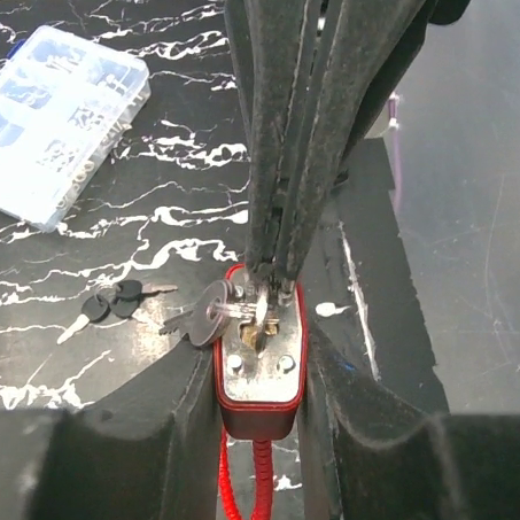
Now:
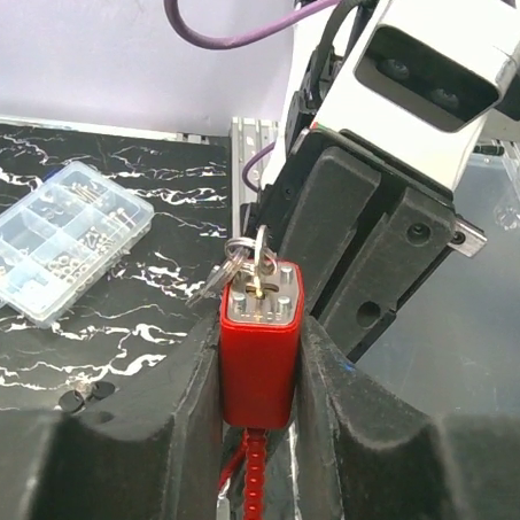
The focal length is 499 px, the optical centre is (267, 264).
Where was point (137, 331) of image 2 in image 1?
[156, 216]
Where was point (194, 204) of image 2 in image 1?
[198, 54]
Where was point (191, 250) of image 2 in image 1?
[204, 110]
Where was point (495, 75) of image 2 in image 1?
out of view
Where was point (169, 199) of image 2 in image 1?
[167, 53]
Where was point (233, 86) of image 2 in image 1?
out of view
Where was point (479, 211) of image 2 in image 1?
out of view
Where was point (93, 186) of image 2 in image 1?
[74, 56]
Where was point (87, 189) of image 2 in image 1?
[67, 61]
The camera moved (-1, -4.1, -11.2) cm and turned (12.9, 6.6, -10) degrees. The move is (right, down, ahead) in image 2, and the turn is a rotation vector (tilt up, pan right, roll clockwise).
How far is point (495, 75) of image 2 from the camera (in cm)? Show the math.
Same point in image 1: out of view, so can't triangulate
Depth ≈ 13.5 cm
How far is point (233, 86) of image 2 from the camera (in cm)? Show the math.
Same point in image 1: out of view, so can't triangulate
Depth ≈ 76.8 cm
